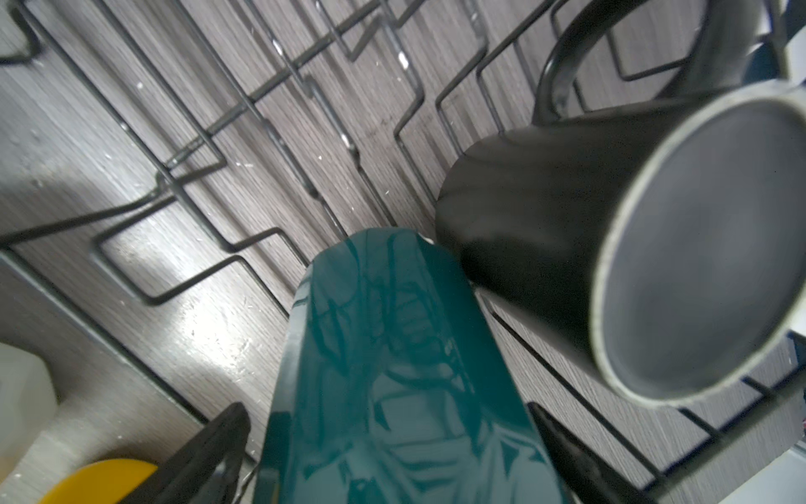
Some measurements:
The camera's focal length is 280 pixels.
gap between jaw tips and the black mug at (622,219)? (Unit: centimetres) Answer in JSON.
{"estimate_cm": 8.4}
